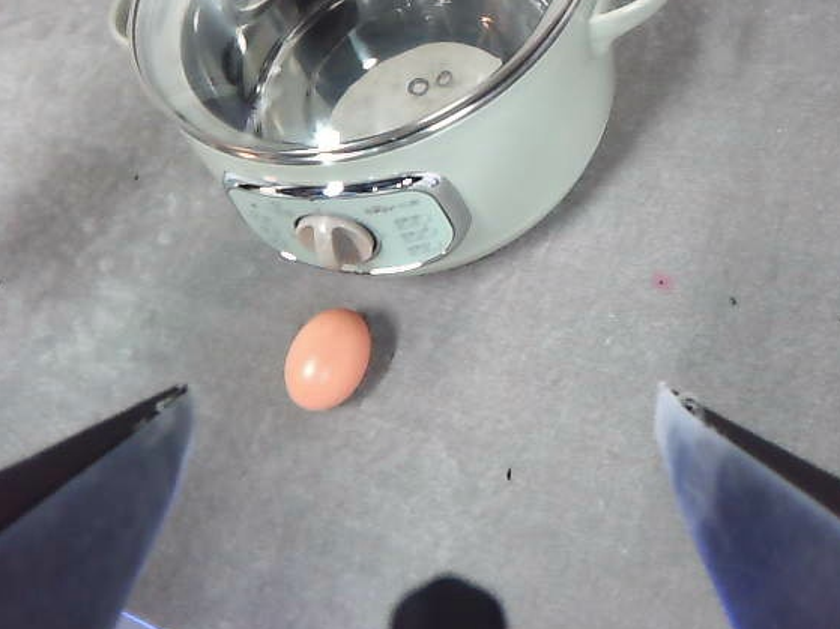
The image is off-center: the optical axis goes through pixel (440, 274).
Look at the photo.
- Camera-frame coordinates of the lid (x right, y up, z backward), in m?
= [-0.072, 0.143, -0.451]
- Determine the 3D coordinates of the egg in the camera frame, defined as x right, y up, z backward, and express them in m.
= [-0.060, -0.047, -0.359]
